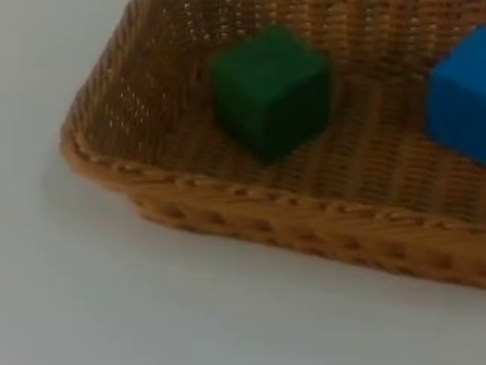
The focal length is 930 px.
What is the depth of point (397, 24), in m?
0.557
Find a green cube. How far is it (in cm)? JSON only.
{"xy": [271, 79], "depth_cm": 50.3}
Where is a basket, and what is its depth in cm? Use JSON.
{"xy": [373, 193], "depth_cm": 51.5}
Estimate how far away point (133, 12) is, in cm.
54.3
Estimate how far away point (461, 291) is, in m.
0.481
